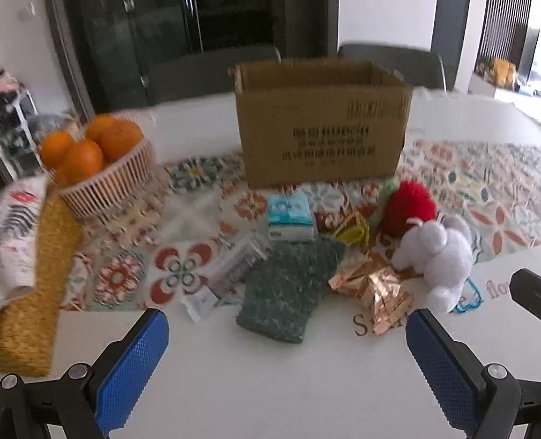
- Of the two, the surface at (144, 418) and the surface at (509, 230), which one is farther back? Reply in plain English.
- The surface at (509, 230), it's more distant.
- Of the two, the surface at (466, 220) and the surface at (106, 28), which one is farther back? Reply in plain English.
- The surface at (106, 28), it's more distant.
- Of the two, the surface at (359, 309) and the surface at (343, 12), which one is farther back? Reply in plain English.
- The surface at (343, 12), it's more distant.
